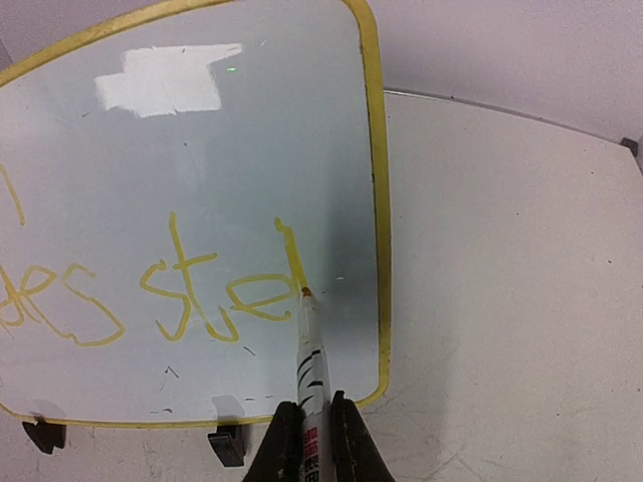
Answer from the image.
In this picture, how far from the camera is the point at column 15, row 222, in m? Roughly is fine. roughly 0.12 metres
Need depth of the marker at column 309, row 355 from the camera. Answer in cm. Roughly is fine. roughly 11 centimetres
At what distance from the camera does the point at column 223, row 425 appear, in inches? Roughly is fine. roughly 8 inches
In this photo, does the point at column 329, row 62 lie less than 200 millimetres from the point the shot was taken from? yes
